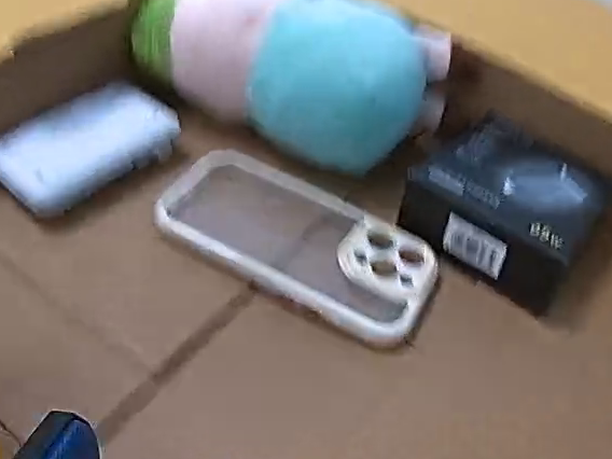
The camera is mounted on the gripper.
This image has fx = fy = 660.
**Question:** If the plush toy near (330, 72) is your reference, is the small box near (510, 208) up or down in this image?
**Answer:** down

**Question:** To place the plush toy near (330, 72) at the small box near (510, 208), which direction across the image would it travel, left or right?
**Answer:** right

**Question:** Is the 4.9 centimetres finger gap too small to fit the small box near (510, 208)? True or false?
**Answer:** true

